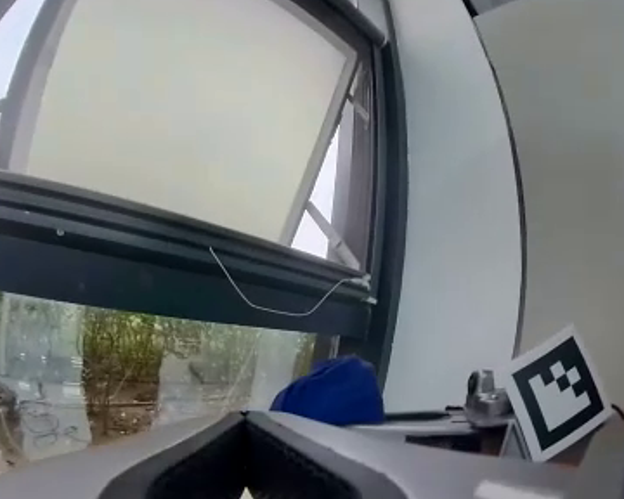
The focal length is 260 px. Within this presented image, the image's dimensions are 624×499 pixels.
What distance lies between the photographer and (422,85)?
27.94 inches

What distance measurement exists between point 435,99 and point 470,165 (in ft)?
0.771

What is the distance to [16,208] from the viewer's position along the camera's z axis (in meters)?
0.172

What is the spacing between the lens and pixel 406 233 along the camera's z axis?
0.648m

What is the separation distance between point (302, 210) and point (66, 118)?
656mm

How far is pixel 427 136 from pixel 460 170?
0.481 ft

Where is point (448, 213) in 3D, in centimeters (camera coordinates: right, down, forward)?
(30.2, -8.3, 58.1)

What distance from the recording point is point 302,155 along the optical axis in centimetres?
76.8

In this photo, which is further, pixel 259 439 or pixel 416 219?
pixel 416 219

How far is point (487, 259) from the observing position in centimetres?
49.2

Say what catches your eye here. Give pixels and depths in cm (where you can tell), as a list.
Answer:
- cloth [330,390]: 19.4 cm
- thin wire [297,314]

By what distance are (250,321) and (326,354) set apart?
1.057 ft

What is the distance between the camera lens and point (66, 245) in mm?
217

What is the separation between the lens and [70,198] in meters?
0.218

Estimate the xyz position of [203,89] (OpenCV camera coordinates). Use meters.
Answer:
(-0.238, -0.395, 0.556)

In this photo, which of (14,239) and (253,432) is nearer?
(253,432)

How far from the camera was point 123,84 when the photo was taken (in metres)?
0.437

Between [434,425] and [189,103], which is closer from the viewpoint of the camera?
[434,425]
